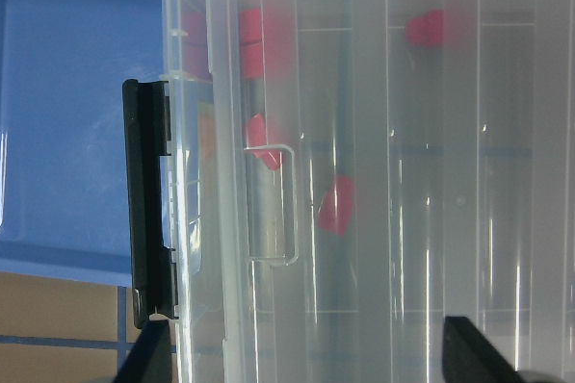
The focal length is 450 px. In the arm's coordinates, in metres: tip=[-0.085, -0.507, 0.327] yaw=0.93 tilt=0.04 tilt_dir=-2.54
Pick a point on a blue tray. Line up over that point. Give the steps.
Blue tray: pixel (62, 28)
Where the gripper would land: (292, 191)
Gap right in the picture ≈ -0.245 m
Gap up in the picture ≈ 0.178 m
Picture right, in the arm's axes = (cos(yaw), sin(yaw)) = (cos(0.93), sin(0.93)) = (0.598, 0.802)
Picture up, in the arm's axes = (-sin(yaw), cos(yaw)) = (-0.802, 0.598)
Move = gap right * picture right + gap up * picture up = -0.245 * (0.598, 0.802) + 0.178 * (-0.802, 0.598) = (-0.289, -0.090) m
Target = tip + move = (-0.085, -0.507) + (-0.289, -0.090) = (-0.374, -0.597) m
Distance to move = sqrt((-0.289)^2 + (-0.090)^2) = 0.303 m
Lined up before moving (within 0.02 m)? 0.303 >= 0.02, so no
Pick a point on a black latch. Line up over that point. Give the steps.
Black latch: pixel (145, 102)
Where the gripper would land: (292, 191)
Gap right in the picture ≈ -0.104 m
Gap up in the picture ≈ 0.089 m
Picture right, in the arm's axes = (cos(yaw), sin(yaw)) = (cos(0.93), sin(0.93)) = (0.598, 0.802)
Picture up, in the arm's axes = (-sin(yaw), cos(yaw)) = (-0.802, 0.598)
Move = gap right * picture right + gap up * picture up = -0.104 * (0.598, 0.802) + 0.089 * (-0.802, 0.598) = (-0.134, -0.030) m
Target = tip + move = (-0.085, -0.507) + (-0.134, -0.030) = (-0.219, -0.537) m
Distance to move = sqrt((-0.134)^2 + (-0.030)^2) = 0.137 m
Lined up before moving (within 0.02 m)? 0.137 >= 0.02, so no
